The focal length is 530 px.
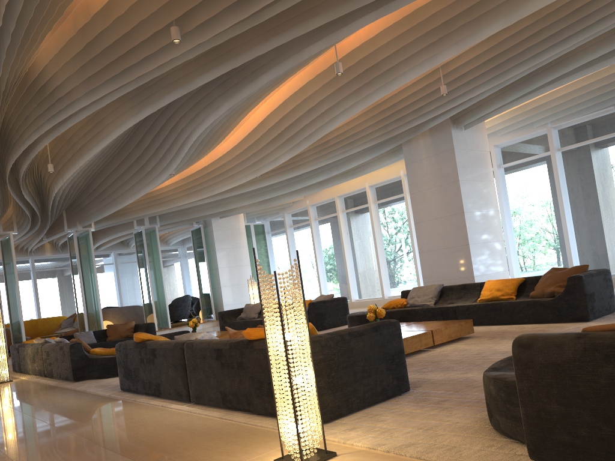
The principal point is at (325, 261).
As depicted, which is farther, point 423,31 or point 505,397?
point 423,31

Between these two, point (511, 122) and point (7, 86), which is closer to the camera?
point (7, 86)

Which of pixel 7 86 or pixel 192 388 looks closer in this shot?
pixel 192 388

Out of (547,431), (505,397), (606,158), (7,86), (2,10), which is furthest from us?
(606,158)

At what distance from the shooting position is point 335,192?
16501mm

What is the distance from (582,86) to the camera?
32.9 feet

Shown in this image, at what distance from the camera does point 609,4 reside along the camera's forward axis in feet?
20.5

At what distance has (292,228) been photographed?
1866cm

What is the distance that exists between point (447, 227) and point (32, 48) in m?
7.54

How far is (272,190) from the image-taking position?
48.5 feet

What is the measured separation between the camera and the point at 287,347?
2936 mm

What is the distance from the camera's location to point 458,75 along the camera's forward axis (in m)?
8.11

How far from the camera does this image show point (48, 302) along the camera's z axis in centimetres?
2106

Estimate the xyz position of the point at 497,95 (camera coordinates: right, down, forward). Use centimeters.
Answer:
(294, -285, 913)

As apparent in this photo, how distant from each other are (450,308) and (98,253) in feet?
61.0

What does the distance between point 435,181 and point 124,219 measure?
375 inches

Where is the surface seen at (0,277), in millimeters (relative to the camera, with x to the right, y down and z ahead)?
(-12287, 596, 20096)

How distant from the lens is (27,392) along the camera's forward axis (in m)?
7.53

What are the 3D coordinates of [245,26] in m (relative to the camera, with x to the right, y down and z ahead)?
(-0.78, -2.30, 5.21)

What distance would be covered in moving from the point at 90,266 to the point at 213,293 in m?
4.00

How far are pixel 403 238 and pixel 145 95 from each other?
926 cm

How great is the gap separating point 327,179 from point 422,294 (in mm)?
6496

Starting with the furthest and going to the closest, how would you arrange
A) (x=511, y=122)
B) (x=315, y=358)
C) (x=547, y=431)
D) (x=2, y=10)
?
(x=511, y=122)
(x=2, y=10)
(x=315, y=358)
(x=547, y=431)
